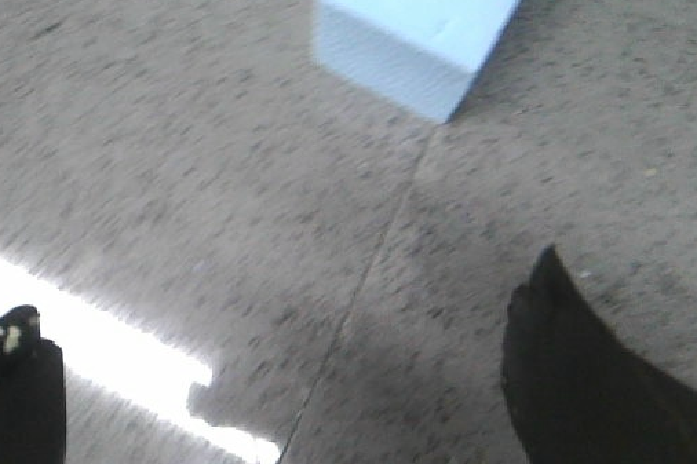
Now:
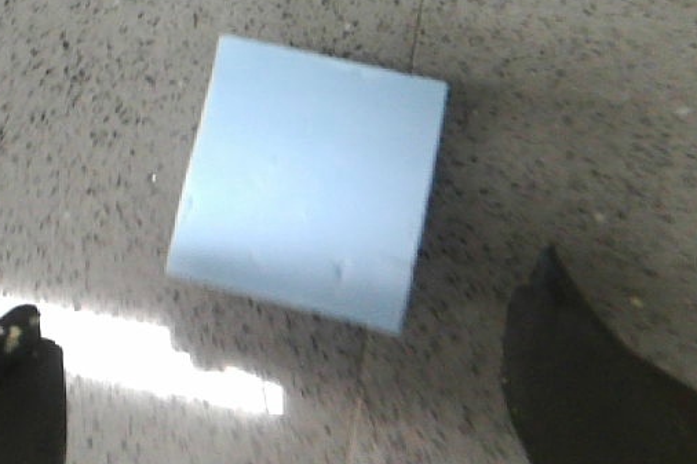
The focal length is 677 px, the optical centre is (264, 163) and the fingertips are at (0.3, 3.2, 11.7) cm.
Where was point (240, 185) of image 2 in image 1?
out of view
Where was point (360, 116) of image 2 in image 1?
out of view
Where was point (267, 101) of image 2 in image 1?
out of view
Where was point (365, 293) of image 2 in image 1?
[456, 43]
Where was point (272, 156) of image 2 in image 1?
out of view
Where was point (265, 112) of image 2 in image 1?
out of view
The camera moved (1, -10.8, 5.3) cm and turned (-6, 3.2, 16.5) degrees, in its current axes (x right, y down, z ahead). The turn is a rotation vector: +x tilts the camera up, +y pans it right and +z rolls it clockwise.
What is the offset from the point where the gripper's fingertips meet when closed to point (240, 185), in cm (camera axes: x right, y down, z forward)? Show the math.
In image 1: out of view, so can't triangulate
Depth ≈ 16.8 cm
Right of the camera = (x − centre x) × depth / focal length = (240 − 264) × 16.8 / 677 = -0.6 cm
Down from the camera = (y − centre y) × depth / focal length = (185 − 163) × 16.8 / 677 = 0.5 cm
From the fingertips = (right, down, depth) − fingertips = (-0.6, 0.5, 16.8) − (0.3, 3.2, 11.7) = (-0.9, -2.7, 5.1) cm
Is that point where the fingertips would close? no
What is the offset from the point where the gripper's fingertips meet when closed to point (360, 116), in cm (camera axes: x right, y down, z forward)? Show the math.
In image 1: out of view, so can't triangulate
Depth ≈ 16.9 cm
Right of the camera = (x − centre x) × depth / focal length = (360 − 264) × 16.9 / 677 = 2.4 cm
Down from the camera = (y − centre y) × depth / focal length = (116 − 163) × 16.9 / 677 = -1.2 cm
From the fingertips = (right, down, depth) − fingertips = (2.4, -1.2, 16.9) − (0.3, 3.2, 11.7) = (2.1, -4.4, 5.2) cm
Is that point where the fingertips would close? no
